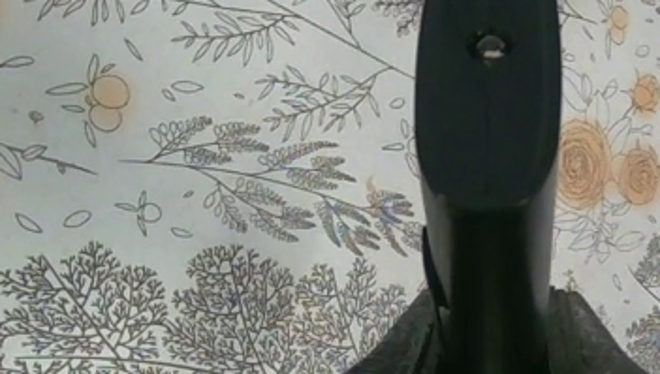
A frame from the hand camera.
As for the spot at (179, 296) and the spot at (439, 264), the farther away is the spot at (179, 296).
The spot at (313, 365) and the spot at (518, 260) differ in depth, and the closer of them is the spot at (518, 260).
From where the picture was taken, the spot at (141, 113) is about twenty-six centimetres away.
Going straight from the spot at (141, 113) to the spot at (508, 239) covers nineteen centimetres.
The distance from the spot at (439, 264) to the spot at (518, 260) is one centimetre.
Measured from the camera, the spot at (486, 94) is eight centimetres away.
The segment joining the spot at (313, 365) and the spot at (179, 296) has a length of five centimetres.
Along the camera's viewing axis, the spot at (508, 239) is eight centimetres out.
